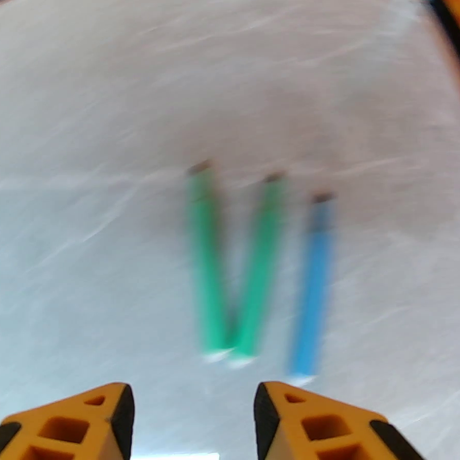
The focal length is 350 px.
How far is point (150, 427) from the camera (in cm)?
19.9
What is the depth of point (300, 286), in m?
0.21
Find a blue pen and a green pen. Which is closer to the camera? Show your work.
Blue pen: at (304, 360), depth ≈ 19.3 cm
Green pen: at (204, 208), depth ≈ 22.3 cm
Compare the depths: 19.3 < 22.3
Closer: blue pen
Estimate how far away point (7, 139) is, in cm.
25.0
